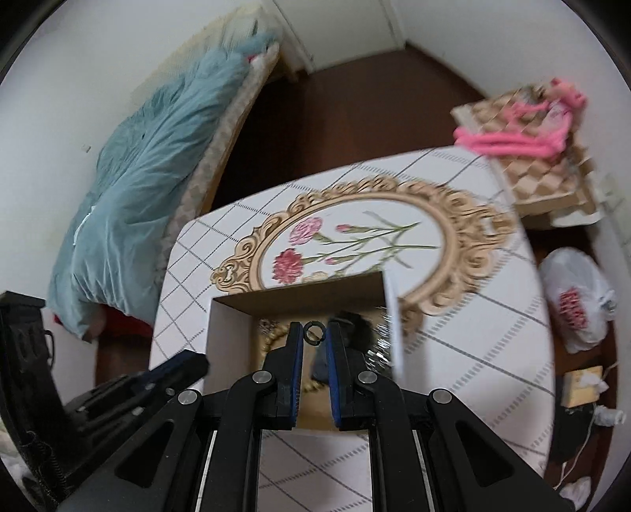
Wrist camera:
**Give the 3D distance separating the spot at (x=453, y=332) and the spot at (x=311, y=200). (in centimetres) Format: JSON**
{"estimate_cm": 24.8}

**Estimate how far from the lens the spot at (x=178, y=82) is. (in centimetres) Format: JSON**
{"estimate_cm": 118.1}

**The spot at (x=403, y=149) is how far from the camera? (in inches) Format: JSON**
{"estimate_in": 35.3}

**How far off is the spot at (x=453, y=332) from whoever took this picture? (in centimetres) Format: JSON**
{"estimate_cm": 19.4}

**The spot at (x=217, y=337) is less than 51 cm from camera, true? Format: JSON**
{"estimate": true}

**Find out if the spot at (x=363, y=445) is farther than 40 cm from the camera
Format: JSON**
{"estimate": false}

